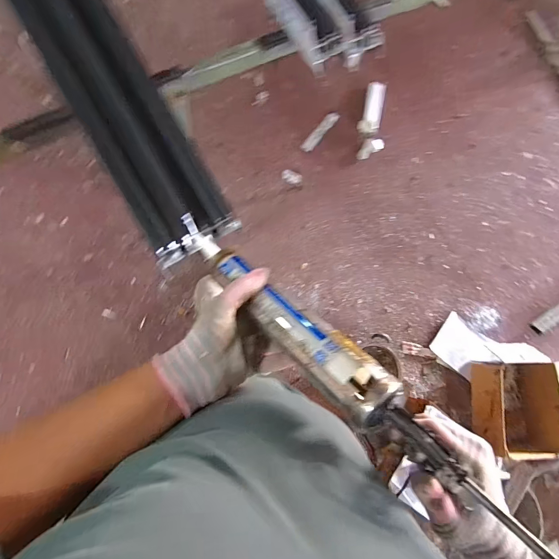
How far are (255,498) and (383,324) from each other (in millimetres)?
1415

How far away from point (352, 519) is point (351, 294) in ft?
4.471

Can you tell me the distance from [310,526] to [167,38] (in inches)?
73.53

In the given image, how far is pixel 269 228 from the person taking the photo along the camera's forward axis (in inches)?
60.67

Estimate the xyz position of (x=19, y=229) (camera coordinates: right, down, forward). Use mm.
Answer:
(-1023, -196, 1361)

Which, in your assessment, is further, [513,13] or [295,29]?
[513,13]

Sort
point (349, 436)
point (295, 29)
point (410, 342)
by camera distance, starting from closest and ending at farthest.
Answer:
point (349, 436)
point (295, 29)
point (410, 342)

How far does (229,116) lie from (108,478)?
149.0cm

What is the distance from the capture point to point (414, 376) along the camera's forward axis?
5.037 feet

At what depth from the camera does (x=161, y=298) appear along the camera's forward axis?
1396 millimetres

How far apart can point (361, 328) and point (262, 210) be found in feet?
2.237

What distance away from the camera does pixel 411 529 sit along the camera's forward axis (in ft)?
0.829

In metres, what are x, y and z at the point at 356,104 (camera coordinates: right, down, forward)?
(0.355, -0.804, 1.592)

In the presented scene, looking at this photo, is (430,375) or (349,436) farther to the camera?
(430,375)

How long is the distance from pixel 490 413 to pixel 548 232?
3.179ft

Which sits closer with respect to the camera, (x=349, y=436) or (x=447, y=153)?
(x=349, y=436)

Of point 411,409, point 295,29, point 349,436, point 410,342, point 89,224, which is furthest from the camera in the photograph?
point 410,342

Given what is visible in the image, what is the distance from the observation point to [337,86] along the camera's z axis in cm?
159.2

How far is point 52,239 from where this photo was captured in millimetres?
1368

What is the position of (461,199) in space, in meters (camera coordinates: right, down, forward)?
(0.867, -0.383, 1.647)

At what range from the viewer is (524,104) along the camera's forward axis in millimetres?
1775

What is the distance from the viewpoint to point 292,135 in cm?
157.5

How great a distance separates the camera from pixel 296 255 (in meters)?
1.524
